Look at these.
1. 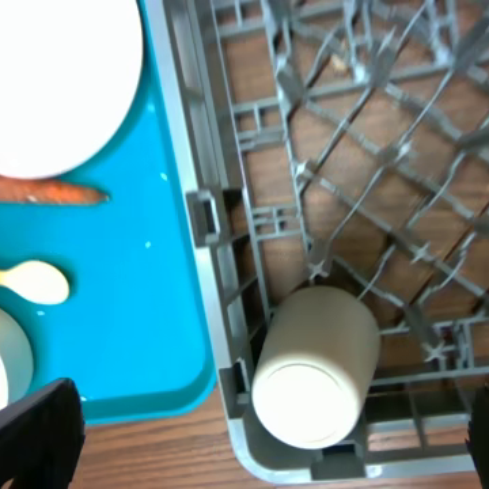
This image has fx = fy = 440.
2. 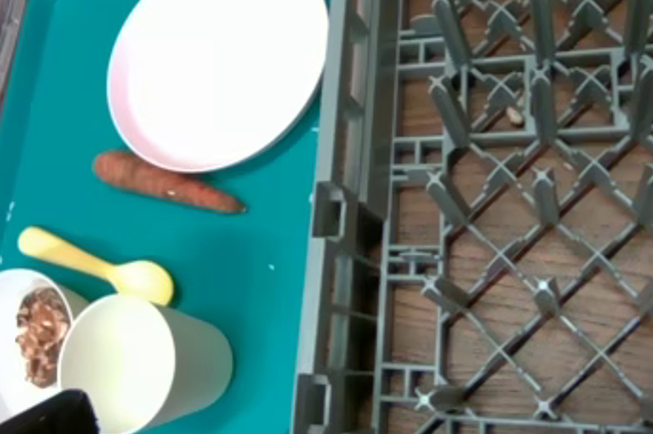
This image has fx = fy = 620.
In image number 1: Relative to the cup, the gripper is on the left.
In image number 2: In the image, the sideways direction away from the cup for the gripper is right.
